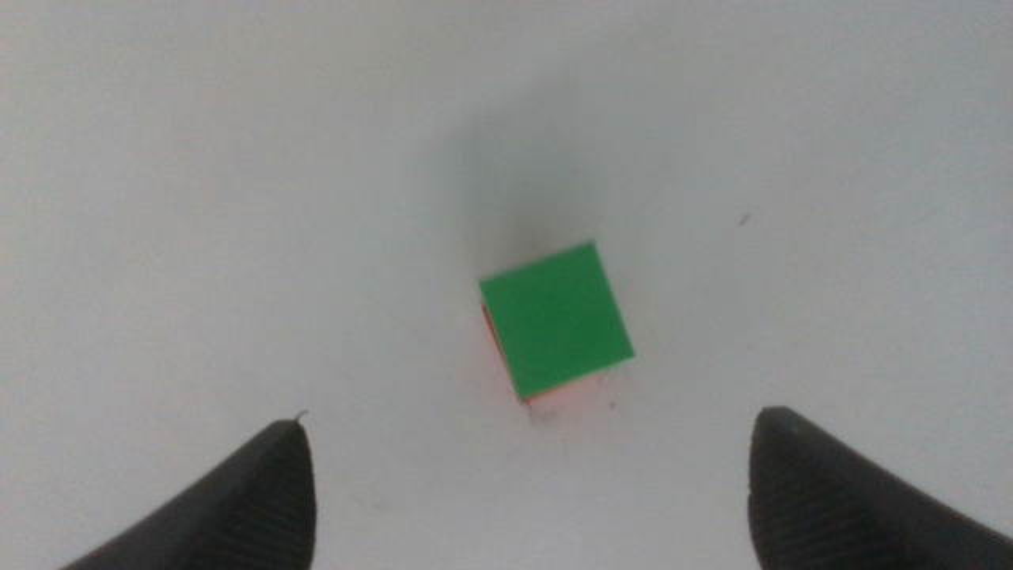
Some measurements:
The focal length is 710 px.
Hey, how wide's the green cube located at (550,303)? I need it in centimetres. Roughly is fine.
5
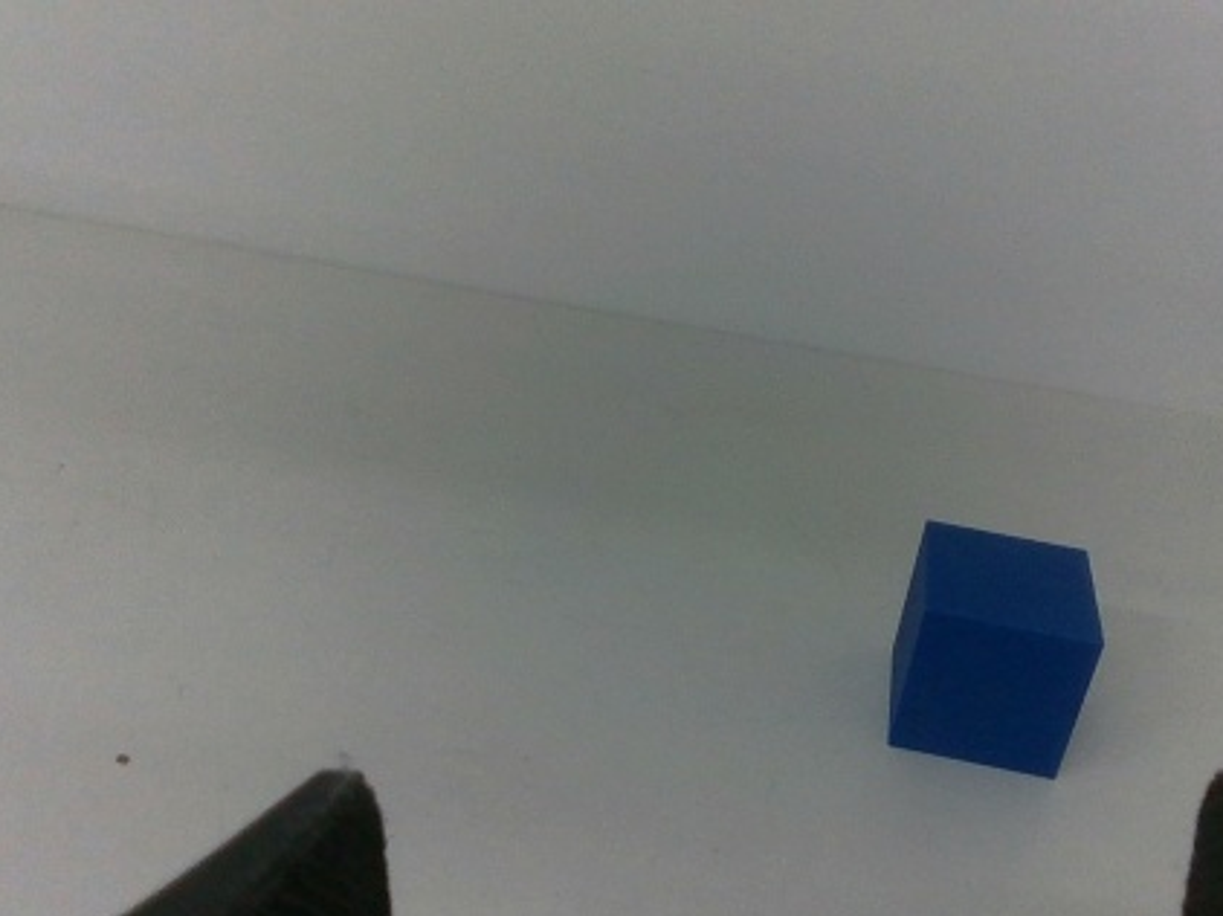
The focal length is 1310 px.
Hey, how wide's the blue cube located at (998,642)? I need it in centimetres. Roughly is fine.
5
